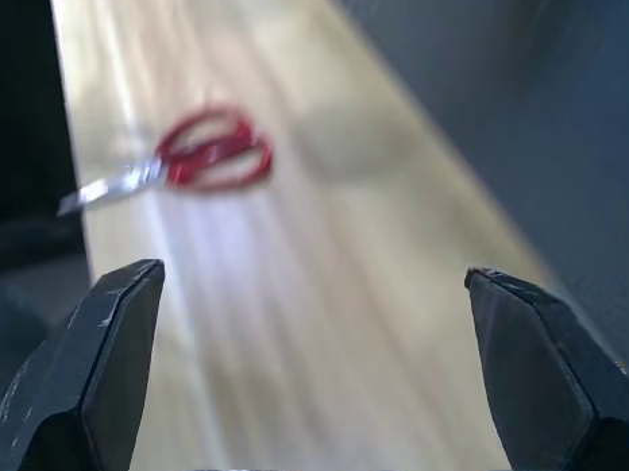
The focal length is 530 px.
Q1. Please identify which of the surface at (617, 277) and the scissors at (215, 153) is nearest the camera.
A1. surface at (617, 277)

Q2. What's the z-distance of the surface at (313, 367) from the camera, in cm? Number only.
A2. 32.1

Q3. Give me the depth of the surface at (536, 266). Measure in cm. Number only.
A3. 38.2

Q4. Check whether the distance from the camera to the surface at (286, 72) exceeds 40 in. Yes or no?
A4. no

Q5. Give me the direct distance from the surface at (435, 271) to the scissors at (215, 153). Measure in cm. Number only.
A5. 19.3

